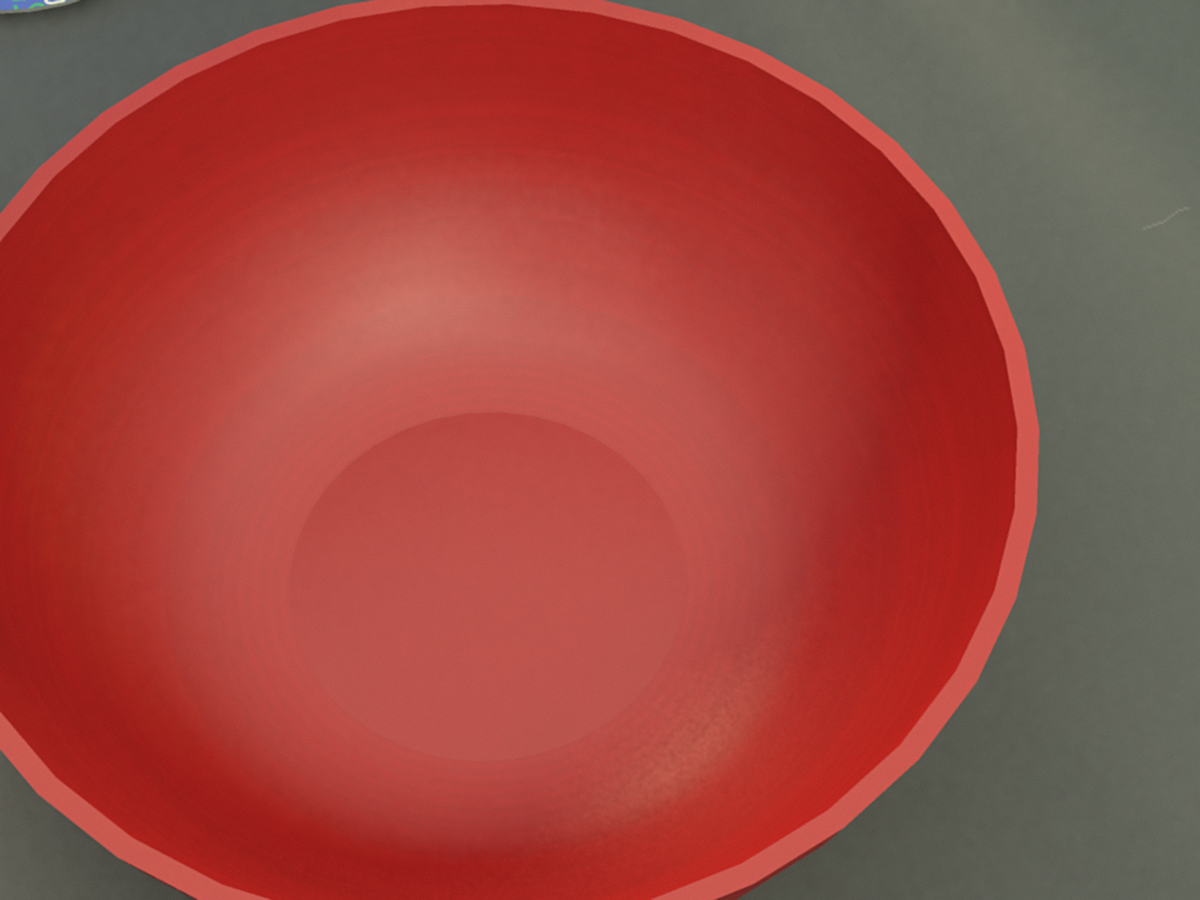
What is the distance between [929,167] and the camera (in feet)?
1.327

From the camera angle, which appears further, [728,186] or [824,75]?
[824,75]

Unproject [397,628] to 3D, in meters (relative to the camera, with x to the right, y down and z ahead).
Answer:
(-0.032, 0.028, 0.349)

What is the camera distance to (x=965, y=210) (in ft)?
1.310

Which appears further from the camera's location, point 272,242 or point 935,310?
point 272,242

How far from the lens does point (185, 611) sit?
1.132 feet

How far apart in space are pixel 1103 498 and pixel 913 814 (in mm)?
67

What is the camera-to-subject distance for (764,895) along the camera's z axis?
33.1 centimetres

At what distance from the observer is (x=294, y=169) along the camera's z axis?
0.362m

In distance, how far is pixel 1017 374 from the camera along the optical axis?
0.315 meters

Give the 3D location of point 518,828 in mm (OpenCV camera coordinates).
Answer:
(-12, 57, 329)

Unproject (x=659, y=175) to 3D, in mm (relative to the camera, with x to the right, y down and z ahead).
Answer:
(10, -45, 365)

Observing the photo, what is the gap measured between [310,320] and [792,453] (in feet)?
0.274

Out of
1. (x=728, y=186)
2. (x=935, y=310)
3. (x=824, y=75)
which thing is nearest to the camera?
(x=935, y=310)

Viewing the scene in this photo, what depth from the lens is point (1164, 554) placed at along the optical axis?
36.2 centimetres

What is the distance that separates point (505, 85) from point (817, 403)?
0.073 metres

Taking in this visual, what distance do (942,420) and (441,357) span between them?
0.090 meters

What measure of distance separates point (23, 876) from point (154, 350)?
85 mm

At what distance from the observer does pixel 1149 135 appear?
0.409 meters

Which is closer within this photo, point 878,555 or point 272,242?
point 878,555

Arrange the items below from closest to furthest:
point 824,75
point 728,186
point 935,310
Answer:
1. point 935,310
2. point 728,186
3. point 824,75

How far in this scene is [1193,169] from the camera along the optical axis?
1.328ft

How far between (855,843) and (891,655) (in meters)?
0.033
